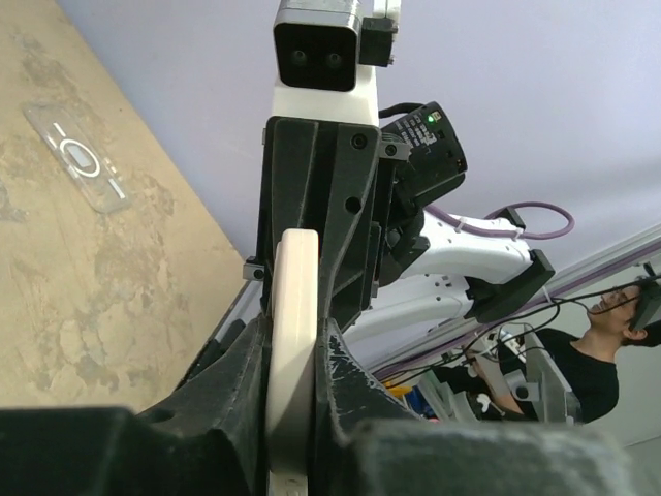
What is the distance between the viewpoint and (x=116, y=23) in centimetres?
70.7

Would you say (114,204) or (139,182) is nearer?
(114,204)

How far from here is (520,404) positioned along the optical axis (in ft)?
2.944

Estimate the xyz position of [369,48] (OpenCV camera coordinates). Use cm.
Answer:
(1.9, -9.9, 22.0)

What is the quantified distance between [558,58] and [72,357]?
0.740m

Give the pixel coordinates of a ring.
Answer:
(81, 160)

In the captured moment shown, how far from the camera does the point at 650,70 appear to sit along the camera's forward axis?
0.659 meters

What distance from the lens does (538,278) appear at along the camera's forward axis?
0.497 m

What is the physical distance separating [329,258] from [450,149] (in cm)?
14.8

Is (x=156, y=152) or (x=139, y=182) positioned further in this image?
(x=156, y=152)

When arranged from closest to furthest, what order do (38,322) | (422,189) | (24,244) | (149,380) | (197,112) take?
(422,189), (38,322), (24,244), (149,380), (197,112)

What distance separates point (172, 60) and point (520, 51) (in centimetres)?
54.3

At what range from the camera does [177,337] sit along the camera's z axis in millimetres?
542

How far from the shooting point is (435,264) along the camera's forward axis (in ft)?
1.409

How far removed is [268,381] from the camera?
0.089m

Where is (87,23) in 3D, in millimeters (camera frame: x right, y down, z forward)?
(-397, -366, 710)

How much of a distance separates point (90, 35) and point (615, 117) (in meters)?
0.845

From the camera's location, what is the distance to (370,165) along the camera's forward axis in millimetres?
216
